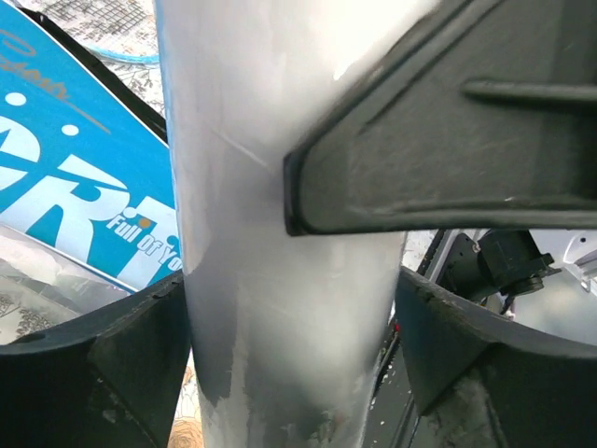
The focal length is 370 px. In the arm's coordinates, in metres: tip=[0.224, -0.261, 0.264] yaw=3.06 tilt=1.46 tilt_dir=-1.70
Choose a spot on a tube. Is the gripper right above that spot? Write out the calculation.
Tube: pixel (289, 313)
Spot straight below the gripper: (295, 274)
Gap right in the image: about -0.020 m
Gap up in the image: about -0.035 m
Image right, in the arm's axes = (cos(yaw), sin(yaw)) = (cos(3.06), sin(3.06)) = (-0.997, 0.082)
Image up, in the arm's axes = (-sin(yaw), cos(yaw)) = (-0.082, -0.997)
Move = gap right * image right + gap up * image up = -0.020 * (-0.997, 0.082) + (-0.035) * (-0.082, -0.997) = (0.023, 0.033) m
New position = tip + move = (0.224, -0.261) + (0.023, 0.033) = (0.247, -0.228) m
Length of the move = sqrt(0.023^2 + 0.033^2) = 0.040 m
Lined up (within 0.02 m)? 0.040 >= 0.02, so no
